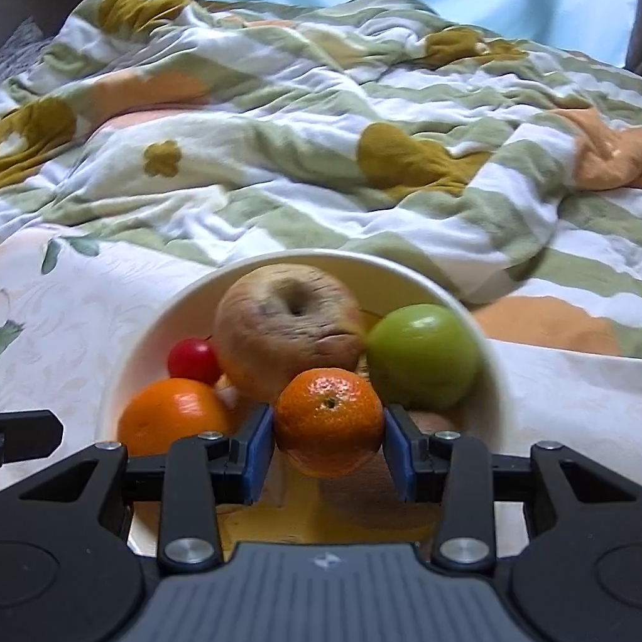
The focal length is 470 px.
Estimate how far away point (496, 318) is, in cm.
44.3
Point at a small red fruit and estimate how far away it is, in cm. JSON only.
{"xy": [191, 358], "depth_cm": 22.3}
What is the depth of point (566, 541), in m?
0.05
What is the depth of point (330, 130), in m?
0.62
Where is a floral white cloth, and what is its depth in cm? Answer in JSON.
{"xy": [54, 307], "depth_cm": 29.8}
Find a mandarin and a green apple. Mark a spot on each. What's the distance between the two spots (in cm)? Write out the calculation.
Mandarin: at (330, 415), depth ≈ 12.6 cm
Green apple: at (424, 361), depth ≈ 19.7 cm
Offset in the image plane ≈ 4.2 cm
Depth offset = 19.7 − 12.6 = 7.1 cm
Total distance = √(offset in the image plane² + depth offset²) = √(4.2² + 7.1²) = 8.2 cm
